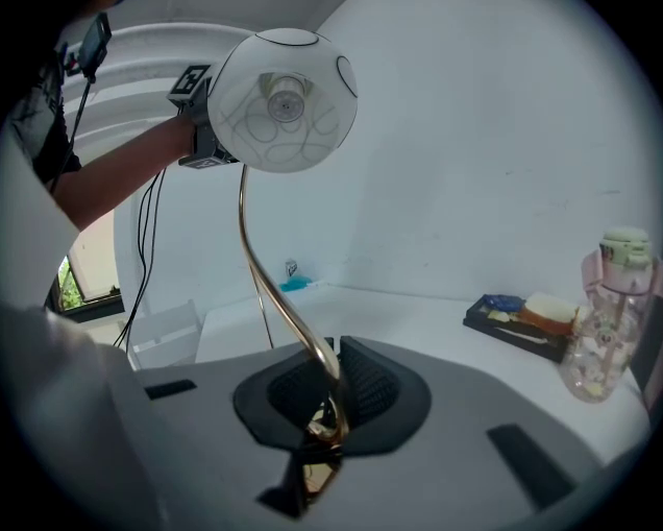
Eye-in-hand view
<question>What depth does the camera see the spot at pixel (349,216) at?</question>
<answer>25.2 inches</answer>
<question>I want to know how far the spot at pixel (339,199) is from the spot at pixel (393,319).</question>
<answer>21.2 inches</answer>
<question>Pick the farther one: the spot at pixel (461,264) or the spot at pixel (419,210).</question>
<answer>The spot at pixel (419,210)</answer>
